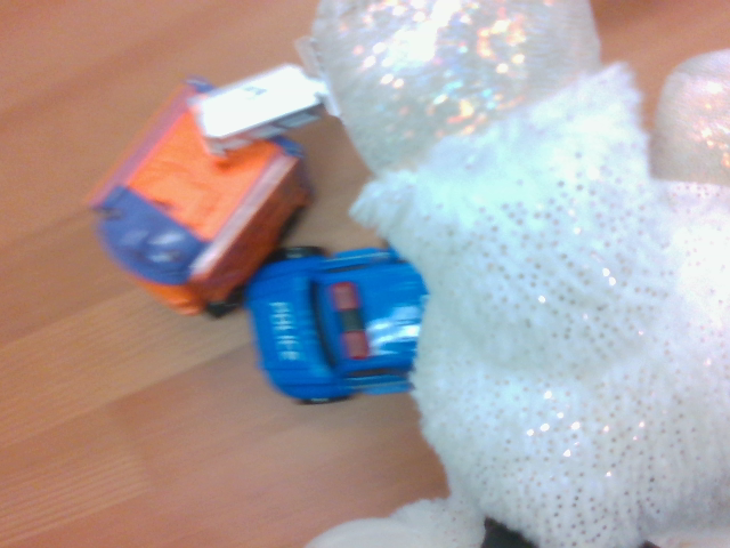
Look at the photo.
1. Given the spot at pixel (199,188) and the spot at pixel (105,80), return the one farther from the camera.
The farther one is the spot at pixel (105,80).
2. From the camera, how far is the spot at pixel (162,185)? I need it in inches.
Depth: 9.8 inches.
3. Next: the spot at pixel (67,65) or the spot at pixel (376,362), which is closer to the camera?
The spot at pixel (376,362) is closer.
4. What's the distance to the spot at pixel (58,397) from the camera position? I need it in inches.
I'd say 12.3 inches.
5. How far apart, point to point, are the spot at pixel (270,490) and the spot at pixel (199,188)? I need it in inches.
Around 5.3 inches, point to point.
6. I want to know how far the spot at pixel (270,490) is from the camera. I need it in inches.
I'd say 11.7 inches.
